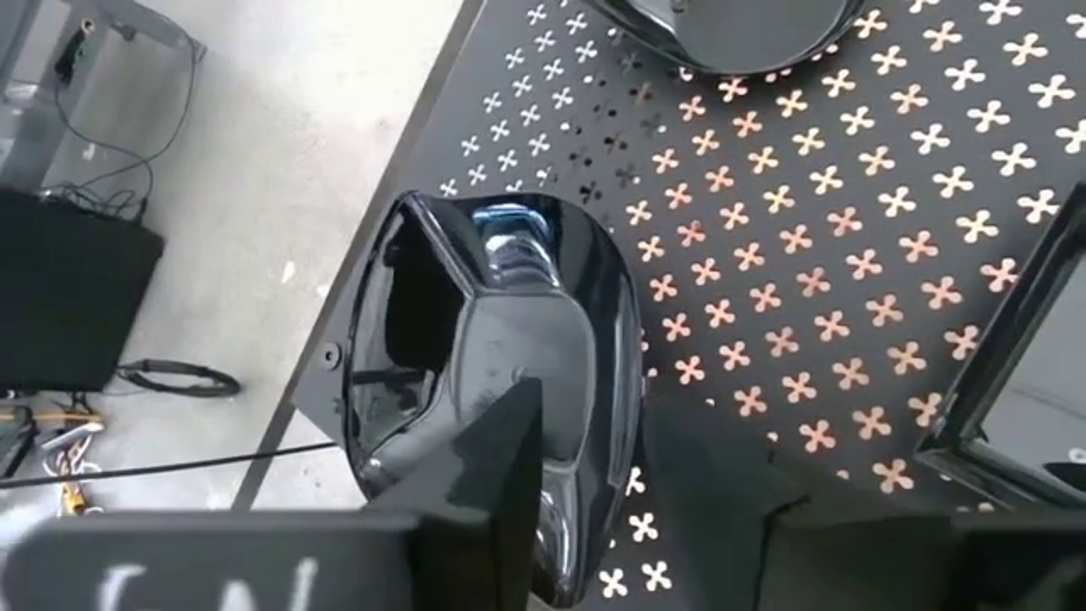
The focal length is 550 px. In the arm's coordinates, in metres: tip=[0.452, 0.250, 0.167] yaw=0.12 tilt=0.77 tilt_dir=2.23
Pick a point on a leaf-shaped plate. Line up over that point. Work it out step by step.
Leaf-shaped plate: at (492, 365)
Where the gripper would land: (597, 408)
Gap right in the picture ≈ -0.019 m
Gap up in the picture ≈ 0.009 m
Picture right, in the arm's axes = (cos(yaw), sin(yaw)) = (cos(0.12), sin(0.12)) = (0.993, 0.120)
Picture up, in the arm's axes = (-sin(yaw), cos(yaw)) = (-0.120, 0.993)
Move = gap right × picture right + gap up × picture up = -0.019 × (0.993, 0.120) + 0.009 × (-0.120, 0.993) = (-0.020, 0.007) m
Target = tip + move = (0.452, 0.250) + (-0.020, 0.007) = (0.432, 0.257) m
Distance to move = √((-0.020)² + 0.007²) = 0.021 m
Already lined up (within 0.02 m)? 0.021 ≥ 0.02, so no
